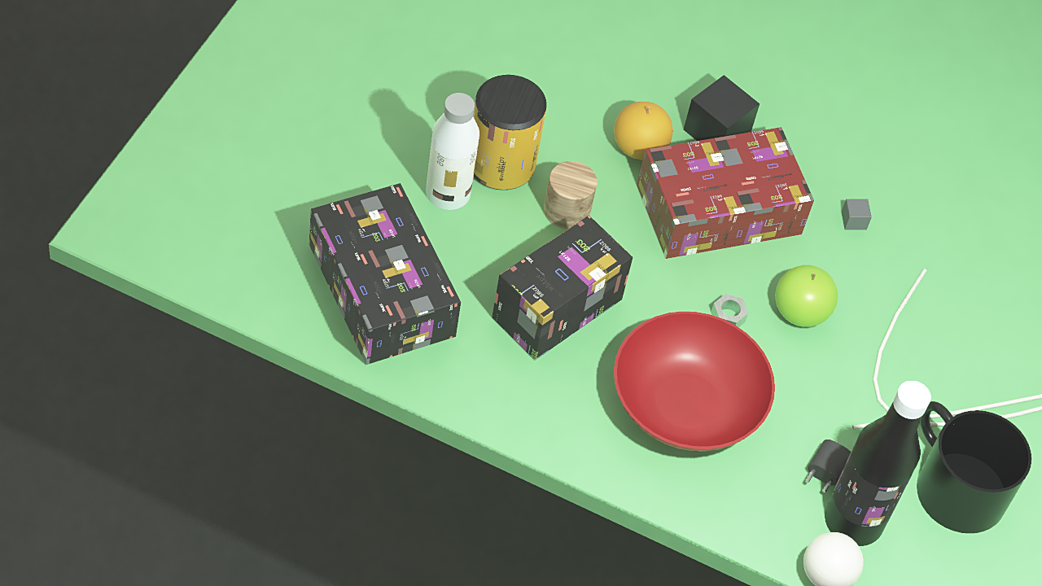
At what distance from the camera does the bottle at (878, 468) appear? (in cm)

About 202 centimetres from the camera.

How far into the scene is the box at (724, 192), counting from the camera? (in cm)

Close to 229 centimetres.

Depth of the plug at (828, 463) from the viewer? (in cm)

Looks like 216 centimetres.

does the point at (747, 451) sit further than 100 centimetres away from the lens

yes

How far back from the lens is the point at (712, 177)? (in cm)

I'd estimate 230 centimetres.

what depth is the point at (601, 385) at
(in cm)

The point at (601, 385) sits about 221 centimetres away.

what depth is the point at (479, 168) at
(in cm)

The point at (479, 168) sits about 232 centimetres away.

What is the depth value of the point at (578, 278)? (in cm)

I'd say 219 centimetres.

